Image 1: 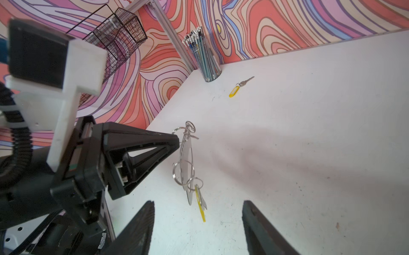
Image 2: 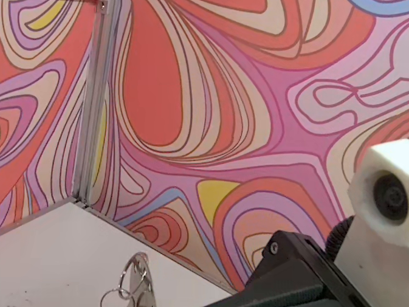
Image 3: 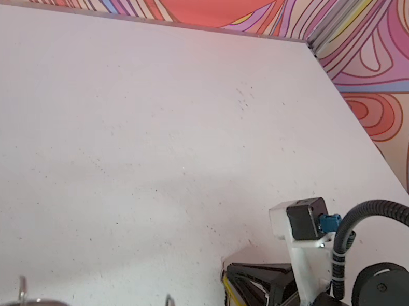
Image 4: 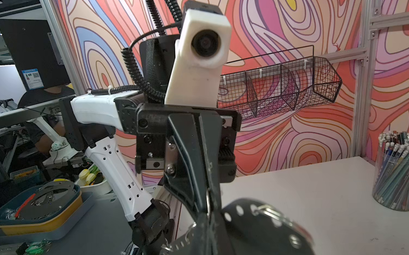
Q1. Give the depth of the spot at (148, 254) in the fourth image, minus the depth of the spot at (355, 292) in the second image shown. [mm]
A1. 263

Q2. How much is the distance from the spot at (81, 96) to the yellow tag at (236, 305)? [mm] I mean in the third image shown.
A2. 327

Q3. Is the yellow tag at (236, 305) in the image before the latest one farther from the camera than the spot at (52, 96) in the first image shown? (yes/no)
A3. yes

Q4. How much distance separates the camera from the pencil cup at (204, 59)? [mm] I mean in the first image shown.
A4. 573

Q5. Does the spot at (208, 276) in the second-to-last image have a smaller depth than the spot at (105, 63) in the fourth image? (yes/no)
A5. yes

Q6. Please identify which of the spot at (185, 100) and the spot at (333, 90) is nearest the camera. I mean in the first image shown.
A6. spot at (333, 90)

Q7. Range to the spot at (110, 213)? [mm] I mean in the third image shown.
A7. 401

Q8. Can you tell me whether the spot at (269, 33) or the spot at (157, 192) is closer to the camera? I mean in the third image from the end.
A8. spot at (269, 33)

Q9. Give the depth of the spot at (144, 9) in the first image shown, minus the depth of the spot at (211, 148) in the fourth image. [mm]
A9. 536

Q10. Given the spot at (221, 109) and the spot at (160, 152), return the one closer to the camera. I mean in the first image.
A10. spot at (160, 152)

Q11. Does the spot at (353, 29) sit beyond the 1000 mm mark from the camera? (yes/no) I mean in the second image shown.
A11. no

